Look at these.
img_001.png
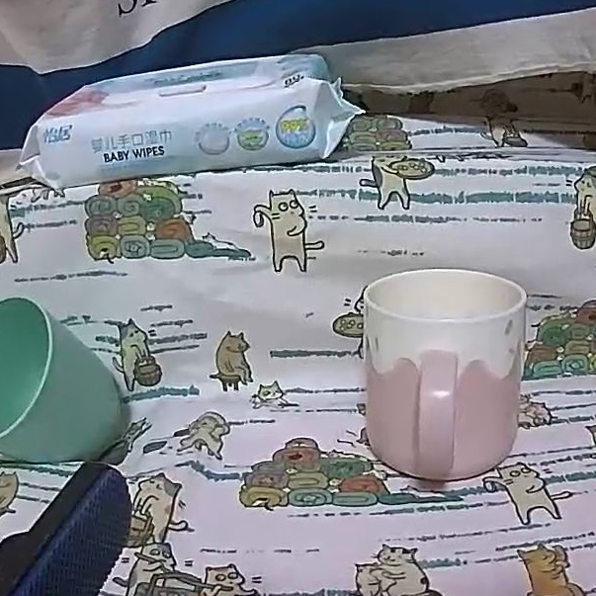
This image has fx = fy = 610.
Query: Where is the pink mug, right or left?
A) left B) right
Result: B
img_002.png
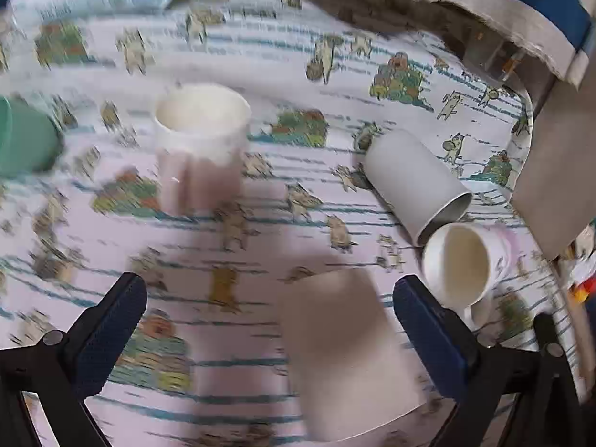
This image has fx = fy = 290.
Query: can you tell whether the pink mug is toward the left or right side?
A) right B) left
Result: B
